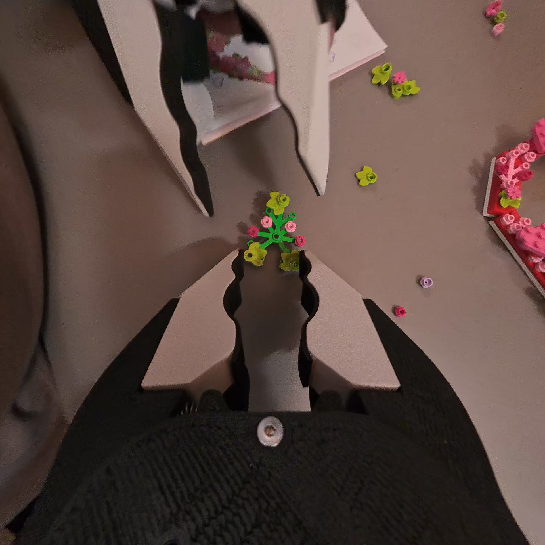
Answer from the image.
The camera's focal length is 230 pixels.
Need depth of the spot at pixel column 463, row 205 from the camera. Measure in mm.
175 mm
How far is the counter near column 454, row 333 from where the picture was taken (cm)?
16.3 cm
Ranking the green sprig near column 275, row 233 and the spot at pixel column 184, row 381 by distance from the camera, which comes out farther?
the green sprig near column 275, row 233
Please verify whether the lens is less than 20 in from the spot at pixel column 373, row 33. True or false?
true
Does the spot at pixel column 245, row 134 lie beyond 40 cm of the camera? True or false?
false
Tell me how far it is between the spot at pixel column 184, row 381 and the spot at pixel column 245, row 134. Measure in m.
0.181 m
